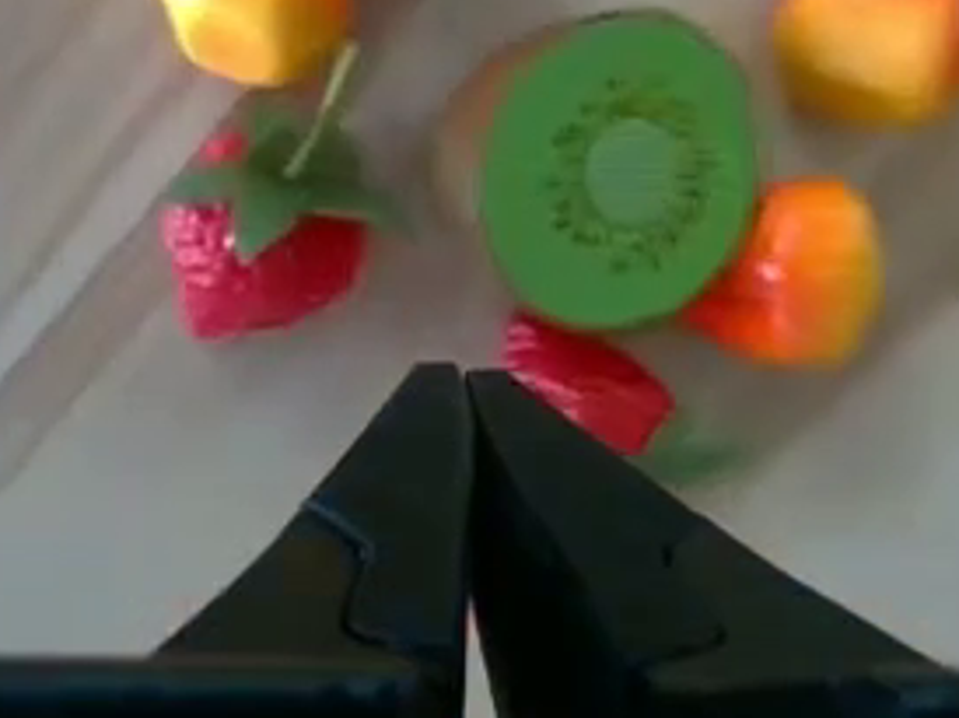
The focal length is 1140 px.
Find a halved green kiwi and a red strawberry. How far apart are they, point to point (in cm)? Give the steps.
Halved green kiwi: pixel (614, 152), depth ≈ 16.7 cm
Red strawberry: pixel (586, 376), depth ≈ 17.7 cm
Offset across the image ≈ 3.4 cm
Depth offset = 17.7 − 16.7 = 1.0 cm
Total distance = √(offset across the image² + depth offset²) = √(3.4² + 1.0²) = 3.5 cm
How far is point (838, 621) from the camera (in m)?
0.061
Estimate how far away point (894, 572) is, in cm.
20.6
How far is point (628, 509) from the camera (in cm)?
7.4
